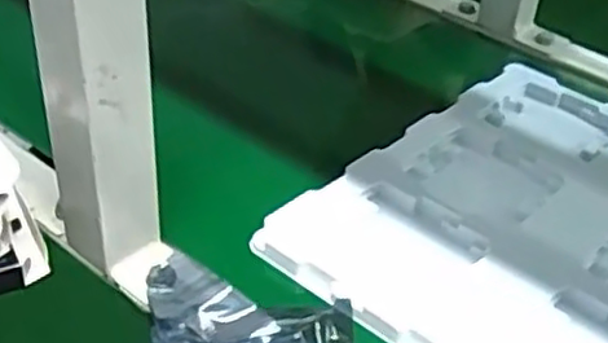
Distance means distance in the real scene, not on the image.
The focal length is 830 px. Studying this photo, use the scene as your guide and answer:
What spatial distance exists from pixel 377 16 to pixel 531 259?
17.54 inches

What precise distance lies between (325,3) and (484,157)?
0.370 meters

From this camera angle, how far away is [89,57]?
399mm

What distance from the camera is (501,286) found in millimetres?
485

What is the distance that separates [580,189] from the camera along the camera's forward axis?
22.29 inches

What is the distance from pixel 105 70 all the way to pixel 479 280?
0.244 m

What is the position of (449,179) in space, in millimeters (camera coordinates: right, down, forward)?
(101, 6, 573)

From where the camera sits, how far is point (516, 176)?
574 mm

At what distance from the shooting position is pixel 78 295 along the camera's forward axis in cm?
46.7

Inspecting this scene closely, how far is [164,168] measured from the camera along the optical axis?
1.753 ft

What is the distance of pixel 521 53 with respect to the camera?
2.413 ft

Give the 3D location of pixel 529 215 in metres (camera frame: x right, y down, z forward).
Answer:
(0.147, 0.029, 0.535)

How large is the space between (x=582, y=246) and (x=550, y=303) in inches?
2.28

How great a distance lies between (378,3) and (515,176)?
36.1 cm

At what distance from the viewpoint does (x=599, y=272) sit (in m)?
0.502

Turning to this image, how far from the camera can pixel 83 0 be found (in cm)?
38.6

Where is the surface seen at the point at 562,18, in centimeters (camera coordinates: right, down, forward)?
(24.8, -14.6, 79.6)

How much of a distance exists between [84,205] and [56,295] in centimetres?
5.8
